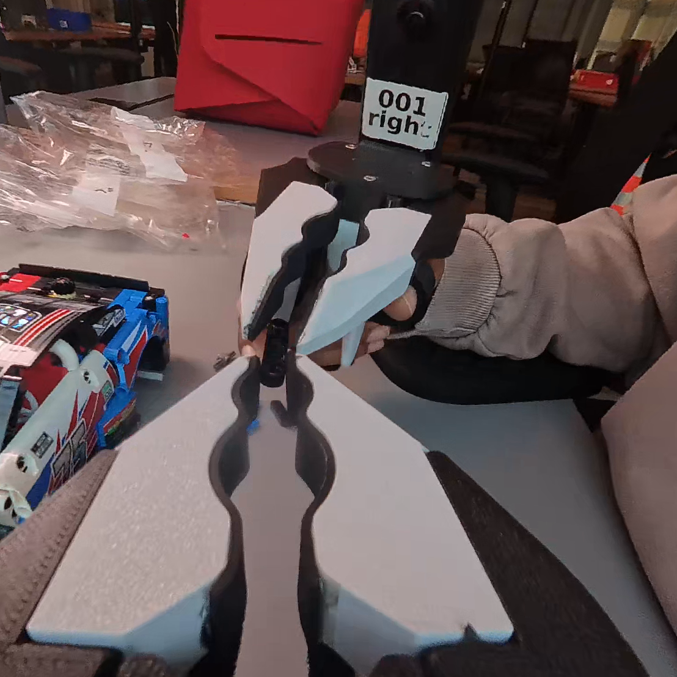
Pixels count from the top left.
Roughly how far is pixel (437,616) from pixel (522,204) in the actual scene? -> 407.7 cm
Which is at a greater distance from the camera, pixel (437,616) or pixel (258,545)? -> pixel (258,545)
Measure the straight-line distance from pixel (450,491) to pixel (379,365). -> 29.5 cm
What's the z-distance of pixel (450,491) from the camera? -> 8.8 cm
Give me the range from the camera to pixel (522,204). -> 383.3 cm
